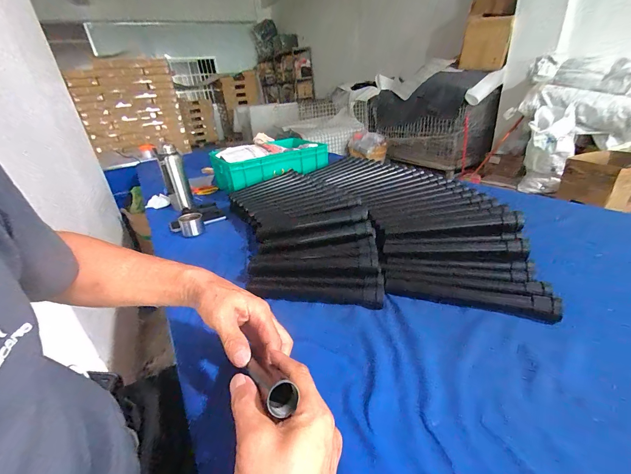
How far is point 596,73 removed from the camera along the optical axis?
1.947 m

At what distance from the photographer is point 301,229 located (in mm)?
645

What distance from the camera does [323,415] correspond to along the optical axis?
0.209 m

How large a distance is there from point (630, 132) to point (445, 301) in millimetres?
2392

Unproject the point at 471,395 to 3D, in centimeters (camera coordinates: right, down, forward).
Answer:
(18.1, 18.4, 33.5)

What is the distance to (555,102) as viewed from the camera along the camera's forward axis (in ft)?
6.777

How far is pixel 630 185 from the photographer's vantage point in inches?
58.85

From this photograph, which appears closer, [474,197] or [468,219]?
[468,219]

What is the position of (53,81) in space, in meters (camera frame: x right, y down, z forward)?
(-1.104, -0.656, 1.217)

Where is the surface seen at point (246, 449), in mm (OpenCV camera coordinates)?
(-45, 141, 191)

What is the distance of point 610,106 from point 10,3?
3.163 m

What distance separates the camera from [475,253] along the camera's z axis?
0.529 meters

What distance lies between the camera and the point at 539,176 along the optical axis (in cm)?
218.7

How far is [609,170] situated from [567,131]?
0.778m

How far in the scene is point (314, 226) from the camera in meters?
0.639

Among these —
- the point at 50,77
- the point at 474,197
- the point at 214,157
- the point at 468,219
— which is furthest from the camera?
the point at 50,77

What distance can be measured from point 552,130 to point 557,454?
102.85 inches

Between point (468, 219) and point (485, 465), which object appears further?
point (468, 219)

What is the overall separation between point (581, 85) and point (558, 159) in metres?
0.574

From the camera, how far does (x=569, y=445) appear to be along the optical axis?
28.5 centimetres

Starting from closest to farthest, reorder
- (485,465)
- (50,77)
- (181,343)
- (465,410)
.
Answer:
1. (485,465)
2. (465,410)
3. (181,343)
4. (50,77)

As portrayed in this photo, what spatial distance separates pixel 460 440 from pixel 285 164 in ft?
3.037

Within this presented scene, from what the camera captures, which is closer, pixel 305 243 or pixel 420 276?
pixel 420 276
